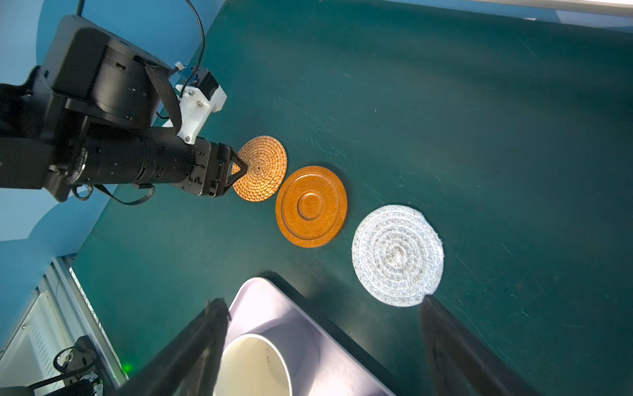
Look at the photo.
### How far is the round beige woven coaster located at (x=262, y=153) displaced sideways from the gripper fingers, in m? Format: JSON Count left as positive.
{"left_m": 0.089}

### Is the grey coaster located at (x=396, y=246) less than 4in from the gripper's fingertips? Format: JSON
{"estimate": false}

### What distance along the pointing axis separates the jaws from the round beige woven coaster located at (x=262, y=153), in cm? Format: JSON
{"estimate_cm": 29.5}

